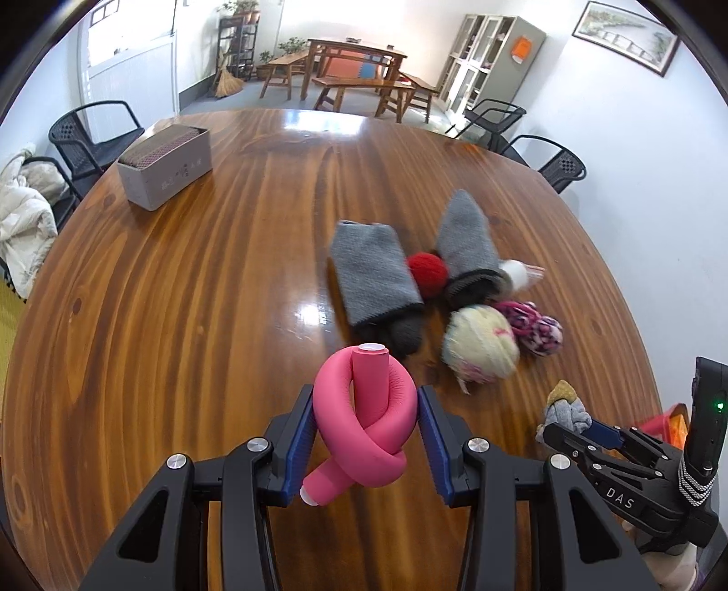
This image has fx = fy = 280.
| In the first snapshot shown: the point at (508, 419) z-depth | 8 in |
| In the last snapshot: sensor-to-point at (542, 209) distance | 18 in |
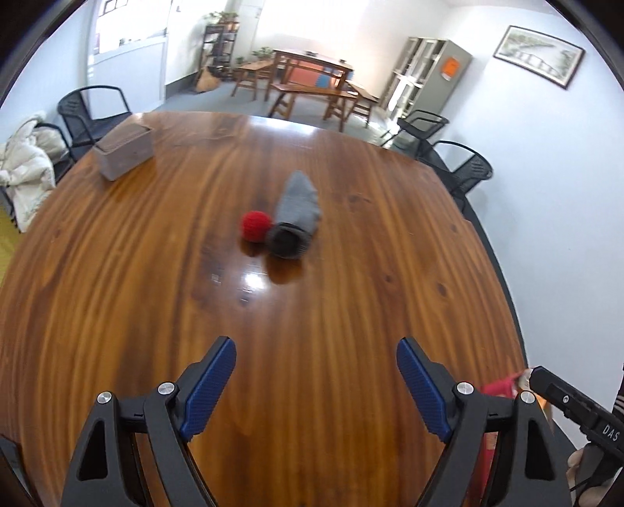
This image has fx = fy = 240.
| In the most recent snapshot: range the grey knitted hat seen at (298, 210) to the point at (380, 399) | 9 in |
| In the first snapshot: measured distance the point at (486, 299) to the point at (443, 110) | 160 in |
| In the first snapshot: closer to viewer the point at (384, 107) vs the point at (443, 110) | The point at (384, 107) |
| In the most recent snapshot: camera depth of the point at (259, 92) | 100 in |
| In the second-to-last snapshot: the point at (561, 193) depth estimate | 67 in |
